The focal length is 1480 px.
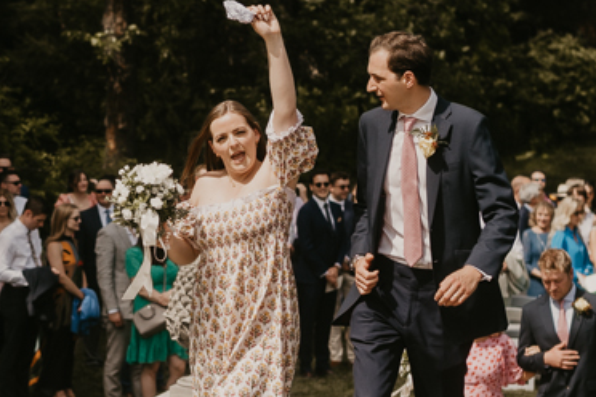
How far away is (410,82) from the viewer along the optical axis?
6.10m

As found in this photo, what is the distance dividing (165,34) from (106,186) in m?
11.6

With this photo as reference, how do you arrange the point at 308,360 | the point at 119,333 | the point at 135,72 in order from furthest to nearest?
the point at 135,72
the point at 308,360
the point at 119,333

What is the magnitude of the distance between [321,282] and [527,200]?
2508 mm

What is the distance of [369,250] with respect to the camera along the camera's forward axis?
614cm

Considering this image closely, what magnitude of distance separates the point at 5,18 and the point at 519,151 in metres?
11.6

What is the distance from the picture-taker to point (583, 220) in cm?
1633

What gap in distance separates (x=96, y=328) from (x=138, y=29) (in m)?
9.84

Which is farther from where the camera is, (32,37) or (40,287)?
(32,37)

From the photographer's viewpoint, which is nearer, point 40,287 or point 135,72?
point 40,287

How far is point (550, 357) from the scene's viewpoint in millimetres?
9320

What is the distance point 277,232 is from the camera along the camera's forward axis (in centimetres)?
641

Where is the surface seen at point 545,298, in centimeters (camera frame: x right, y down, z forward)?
(155, 63, 949)

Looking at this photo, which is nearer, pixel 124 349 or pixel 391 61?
pixel 391 61

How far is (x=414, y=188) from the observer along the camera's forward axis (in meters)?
6.12

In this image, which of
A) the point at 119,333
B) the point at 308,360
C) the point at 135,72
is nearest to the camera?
the point at 119,333

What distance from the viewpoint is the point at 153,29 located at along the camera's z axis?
83.5 feet

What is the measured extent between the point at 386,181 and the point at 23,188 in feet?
33.1

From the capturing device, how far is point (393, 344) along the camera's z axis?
6.13 m

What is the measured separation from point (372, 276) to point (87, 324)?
7944 millimetres

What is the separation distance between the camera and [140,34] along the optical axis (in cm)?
2249

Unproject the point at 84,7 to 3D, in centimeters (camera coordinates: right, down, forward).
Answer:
(-370, -332, 2551)

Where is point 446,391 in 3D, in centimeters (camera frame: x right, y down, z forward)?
(61, 79, 617)
